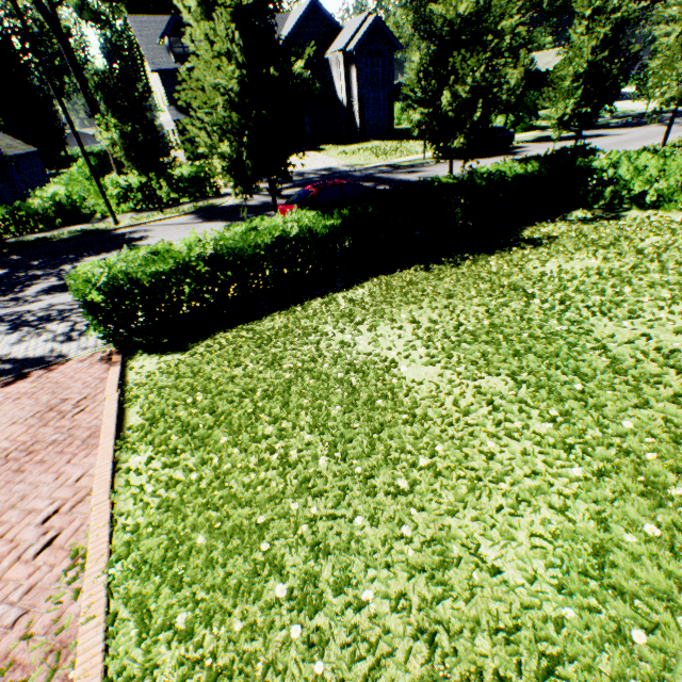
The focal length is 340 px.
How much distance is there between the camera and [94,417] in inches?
209

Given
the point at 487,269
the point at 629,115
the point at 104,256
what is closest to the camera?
the point at 487,269

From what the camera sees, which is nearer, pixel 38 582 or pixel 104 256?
pixel 38 582

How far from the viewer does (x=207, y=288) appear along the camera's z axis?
7.57 meters

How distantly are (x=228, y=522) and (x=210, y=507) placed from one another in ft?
1.29

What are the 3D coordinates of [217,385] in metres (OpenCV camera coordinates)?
(-1.92, 0.69, 5.33)

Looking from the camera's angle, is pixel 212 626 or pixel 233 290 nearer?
pixel 212 626

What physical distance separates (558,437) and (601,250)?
6.26m

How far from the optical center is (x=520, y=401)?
395 centimetres

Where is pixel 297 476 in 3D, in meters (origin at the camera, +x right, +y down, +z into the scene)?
(-0.46, 1.43, 3.60)

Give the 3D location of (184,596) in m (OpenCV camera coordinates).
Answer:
(-1.25, 2.04, 2.72)

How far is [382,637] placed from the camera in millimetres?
2277

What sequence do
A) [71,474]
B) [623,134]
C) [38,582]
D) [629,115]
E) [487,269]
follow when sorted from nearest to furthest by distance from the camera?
[38,582], [71,474], [487,269], [623,134], [629,115]

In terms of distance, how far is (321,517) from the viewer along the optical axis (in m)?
3.15

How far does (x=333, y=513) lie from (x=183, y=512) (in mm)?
1530

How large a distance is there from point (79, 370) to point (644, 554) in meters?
8.72

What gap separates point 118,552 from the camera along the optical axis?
10.5ft

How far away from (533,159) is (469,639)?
1334 cm

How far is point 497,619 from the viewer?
2.21 meters

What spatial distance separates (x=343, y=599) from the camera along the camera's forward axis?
2.55 m

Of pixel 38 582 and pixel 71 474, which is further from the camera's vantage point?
pixel 71 474

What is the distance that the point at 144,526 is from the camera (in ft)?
11.1

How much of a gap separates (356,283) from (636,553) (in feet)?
23.2
